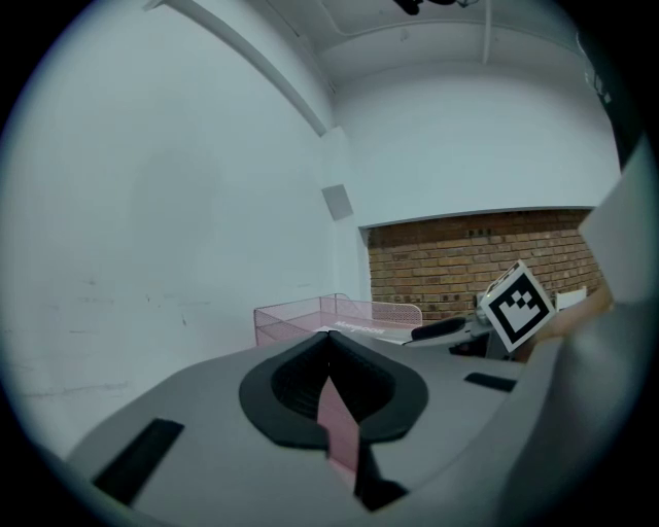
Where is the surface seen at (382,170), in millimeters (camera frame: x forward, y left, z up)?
(887, -346, 589)

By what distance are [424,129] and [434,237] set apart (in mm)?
750

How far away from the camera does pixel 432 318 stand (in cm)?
85.7

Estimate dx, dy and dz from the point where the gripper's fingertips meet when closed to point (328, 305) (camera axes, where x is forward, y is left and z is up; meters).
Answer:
(0.377, 0.007, -0.087)

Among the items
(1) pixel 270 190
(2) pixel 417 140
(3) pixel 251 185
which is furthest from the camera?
(2) pixel 417 140

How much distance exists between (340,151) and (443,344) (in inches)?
41.60

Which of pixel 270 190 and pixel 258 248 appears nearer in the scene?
pixel 258 248

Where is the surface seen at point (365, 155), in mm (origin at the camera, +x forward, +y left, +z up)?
(938, -251, 731)

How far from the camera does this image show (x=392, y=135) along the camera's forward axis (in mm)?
854

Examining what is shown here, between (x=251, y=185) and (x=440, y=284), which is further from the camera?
(x=440, y=284)

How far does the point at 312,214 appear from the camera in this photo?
77.3 centimetres

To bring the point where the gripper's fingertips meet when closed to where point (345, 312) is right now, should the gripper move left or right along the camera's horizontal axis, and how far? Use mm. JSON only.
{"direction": "right", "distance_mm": 43}

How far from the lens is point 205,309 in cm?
30.6

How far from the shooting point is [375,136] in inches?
35.66

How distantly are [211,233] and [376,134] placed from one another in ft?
3.931

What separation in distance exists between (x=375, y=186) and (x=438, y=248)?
56.2 centimetres

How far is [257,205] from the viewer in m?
0.476

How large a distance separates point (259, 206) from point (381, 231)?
0.822 metres

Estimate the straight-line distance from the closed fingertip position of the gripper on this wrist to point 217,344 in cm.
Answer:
38.7

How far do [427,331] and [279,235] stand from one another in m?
0.533

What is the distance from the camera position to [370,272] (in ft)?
3.500

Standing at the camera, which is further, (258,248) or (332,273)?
(332,273)

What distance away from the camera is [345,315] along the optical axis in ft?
1.480

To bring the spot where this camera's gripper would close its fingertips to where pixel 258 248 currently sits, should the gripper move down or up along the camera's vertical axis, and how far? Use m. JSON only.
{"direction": "up", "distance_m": 0.095}

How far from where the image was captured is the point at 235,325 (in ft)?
1.213

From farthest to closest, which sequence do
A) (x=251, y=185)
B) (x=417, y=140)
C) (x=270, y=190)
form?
1. (x=417, y=140)
2. (x=270, y=190)
3. (x=251, y=185)

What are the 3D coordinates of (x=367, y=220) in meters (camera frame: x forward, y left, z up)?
(0.924, -0.236, 0.252)
